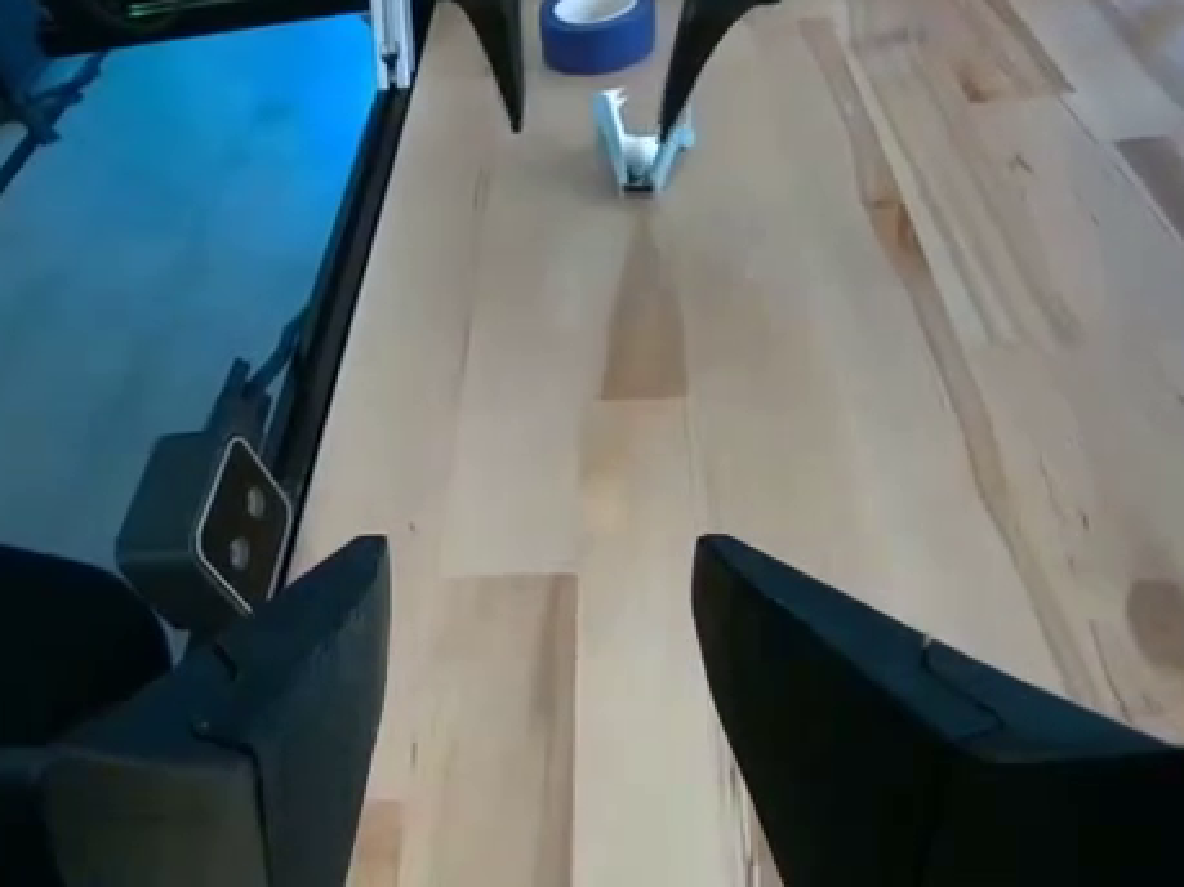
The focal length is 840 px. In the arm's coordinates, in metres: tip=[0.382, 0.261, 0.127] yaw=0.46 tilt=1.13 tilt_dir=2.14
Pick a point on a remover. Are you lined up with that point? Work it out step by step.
Remover: pixel (635, 148)
Spot straight below the gripper: (639, 864)
Offset right in the image ≈ 0.037 m
Offset up in the image ≈ 0.283 m
Image right, in the arm's axes = (cos(yaw), sin(yaw)) = (cos(0.46), sin(0.46)) = (0.896, 0.444)
Image up, in the arm's axes = (-sin(yaw), cos(yaw)) = (-0.444, 0.896)
Move = offset right × image right + offset up × image up = 0.037 × (0.896, 0.444) + 0.283 × (-0.444, 0.896) = (-0.092, 0.270) m
Target = tip + move = (0.382, 0.261) + (-0.092, 0.270) = (0.290, 0.531) m
Length of the move = √((-0.092)² + 0.270²) = 0.285 m
Lined up (within 0.02 m)? 0.285 ≥ 0.02, so no
